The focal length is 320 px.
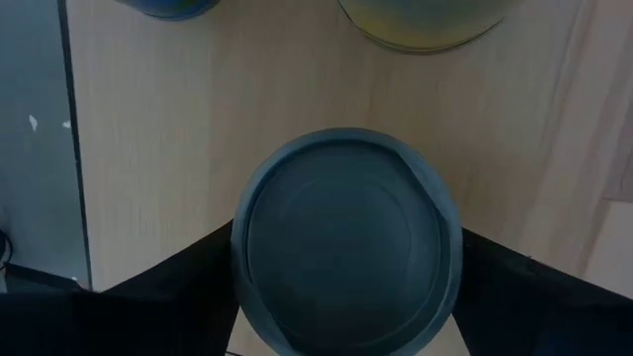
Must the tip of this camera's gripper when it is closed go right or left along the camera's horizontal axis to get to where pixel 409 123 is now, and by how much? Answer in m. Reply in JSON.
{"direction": "right", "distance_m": 0.022}

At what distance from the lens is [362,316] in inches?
3.32

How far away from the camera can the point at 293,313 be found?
0.084m

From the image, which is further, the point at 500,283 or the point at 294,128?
the point at 294,128

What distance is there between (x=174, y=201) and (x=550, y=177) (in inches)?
6.78

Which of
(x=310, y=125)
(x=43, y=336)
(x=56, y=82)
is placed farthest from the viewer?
(x=56, y=82)

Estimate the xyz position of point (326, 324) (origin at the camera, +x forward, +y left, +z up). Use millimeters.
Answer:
(84, -2, -38)

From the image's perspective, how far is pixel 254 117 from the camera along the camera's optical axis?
0.416 feet

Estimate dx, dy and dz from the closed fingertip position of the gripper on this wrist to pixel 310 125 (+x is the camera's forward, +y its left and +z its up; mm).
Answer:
(12, 13, 41)

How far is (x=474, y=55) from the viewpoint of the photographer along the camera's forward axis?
4.07 inches

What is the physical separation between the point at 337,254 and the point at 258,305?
2.4 centimetres

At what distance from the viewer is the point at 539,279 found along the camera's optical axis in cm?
6.6

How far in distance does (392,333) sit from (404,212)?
0.032 m

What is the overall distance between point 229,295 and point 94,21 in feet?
0.437

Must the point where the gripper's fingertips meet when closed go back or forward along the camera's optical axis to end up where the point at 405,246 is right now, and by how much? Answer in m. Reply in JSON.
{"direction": "back", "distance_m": 0.025}

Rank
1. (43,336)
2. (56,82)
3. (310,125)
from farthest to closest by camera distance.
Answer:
(56,82)
(310,125)
(43,336)

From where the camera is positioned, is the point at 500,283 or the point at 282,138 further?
the point at 282,138

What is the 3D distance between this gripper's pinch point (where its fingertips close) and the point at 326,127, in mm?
42

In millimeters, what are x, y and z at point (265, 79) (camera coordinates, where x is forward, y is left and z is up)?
(122, 20, 39)

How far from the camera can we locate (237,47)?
12.3 centimetres

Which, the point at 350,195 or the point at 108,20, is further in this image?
the point at 108,20

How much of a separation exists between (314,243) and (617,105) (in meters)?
0.144

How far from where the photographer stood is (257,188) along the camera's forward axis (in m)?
0.081

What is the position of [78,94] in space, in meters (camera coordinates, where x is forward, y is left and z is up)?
(0.146, 0.111, 0.040)

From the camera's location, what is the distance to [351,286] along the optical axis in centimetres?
8.5

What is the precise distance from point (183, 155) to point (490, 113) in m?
0.121

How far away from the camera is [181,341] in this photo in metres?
0.060
